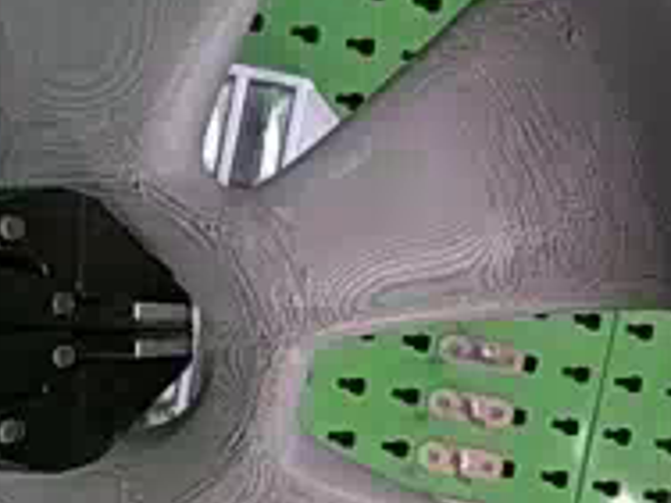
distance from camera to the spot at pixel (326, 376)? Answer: Somewhere near 0.710 m.
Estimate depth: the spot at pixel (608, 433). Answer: 0.669 m, roughly.
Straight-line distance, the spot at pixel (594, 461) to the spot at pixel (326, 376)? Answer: Roughly 0.259 m.
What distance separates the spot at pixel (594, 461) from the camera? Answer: Roughly 0.667 m.
